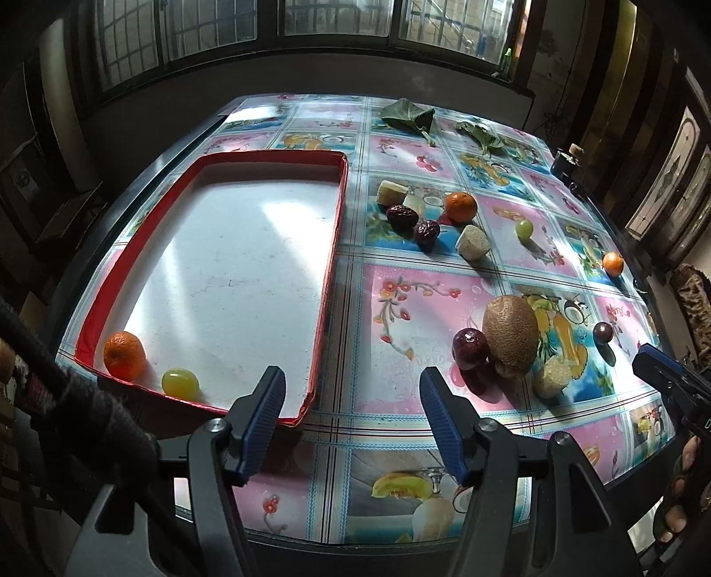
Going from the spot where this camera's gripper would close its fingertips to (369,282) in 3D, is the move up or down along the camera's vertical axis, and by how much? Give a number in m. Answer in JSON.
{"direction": "up", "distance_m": 0.050}

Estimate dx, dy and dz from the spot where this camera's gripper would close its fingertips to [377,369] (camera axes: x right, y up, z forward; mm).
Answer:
(17, -12, 52)

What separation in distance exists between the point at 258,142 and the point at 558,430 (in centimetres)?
52.8

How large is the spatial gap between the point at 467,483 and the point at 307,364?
0.439 feet

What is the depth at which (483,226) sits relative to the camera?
28.3 centimetres

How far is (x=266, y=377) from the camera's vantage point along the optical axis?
10.4 centimetres

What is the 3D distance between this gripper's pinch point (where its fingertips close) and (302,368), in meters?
0.057

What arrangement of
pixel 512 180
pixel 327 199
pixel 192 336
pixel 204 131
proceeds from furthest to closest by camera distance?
1. pixel 204 131
2. pixel 512 180
3. pixel 327 199
4. pixel 192 336

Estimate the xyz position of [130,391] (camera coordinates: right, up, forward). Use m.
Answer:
(-0.168, -0.069, 0.147)

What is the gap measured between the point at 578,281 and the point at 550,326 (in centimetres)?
10.6

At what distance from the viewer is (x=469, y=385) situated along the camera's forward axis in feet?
0.583

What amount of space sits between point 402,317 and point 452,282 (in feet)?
0.206

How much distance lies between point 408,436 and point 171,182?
0.424 m

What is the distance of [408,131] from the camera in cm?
43.7

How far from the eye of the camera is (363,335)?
0.643ft

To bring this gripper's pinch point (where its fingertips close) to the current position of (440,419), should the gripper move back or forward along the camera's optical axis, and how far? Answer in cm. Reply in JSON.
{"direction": "back", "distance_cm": 4.2}

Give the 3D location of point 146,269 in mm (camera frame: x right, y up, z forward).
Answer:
(-203, 31, 213)

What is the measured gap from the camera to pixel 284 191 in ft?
0.937

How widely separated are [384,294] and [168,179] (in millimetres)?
363

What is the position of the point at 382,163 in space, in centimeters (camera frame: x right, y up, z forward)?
(4.1, 18.8, 34.1)

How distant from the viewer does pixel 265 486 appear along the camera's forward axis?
0.129 meters

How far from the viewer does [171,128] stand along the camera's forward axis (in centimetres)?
103.5

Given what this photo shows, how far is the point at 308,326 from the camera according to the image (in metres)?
0.194

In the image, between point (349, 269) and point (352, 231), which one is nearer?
point (349, 269)

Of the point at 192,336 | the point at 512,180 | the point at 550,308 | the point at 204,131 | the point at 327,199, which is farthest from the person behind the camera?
the point at 204,131

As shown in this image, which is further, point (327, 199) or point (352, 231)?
point (327, 199)

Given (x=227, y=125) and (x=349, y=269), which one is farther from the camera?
(x=227, y=125)
